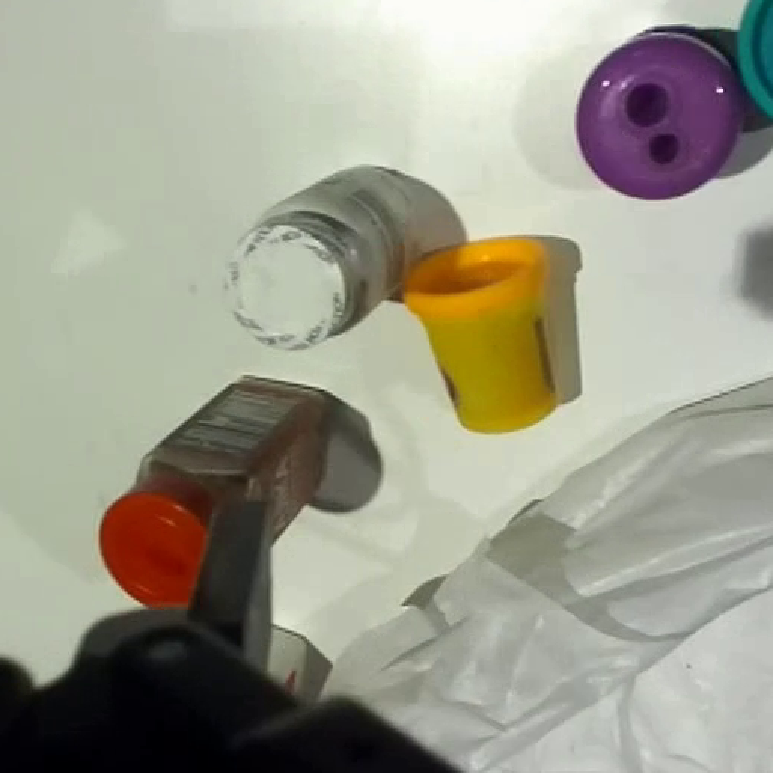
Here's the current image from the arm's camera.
Question: After a quarter turn to the right, which edge would the crinkled white plastic bag at pixel (763,636) be closer to, the top or bottom?
Answer: Bottom.

Question: Where should a robot be, right or left of the red-capped spice bottle at pixel (237,451), to pull it away from the side edge of the picture it's nearest?
Answer: Right.

Question: With col = int(2 * x / width), which index would the upright purple container at pixel (663,116) get, column 1 or column 0?
Answer: Column 1.

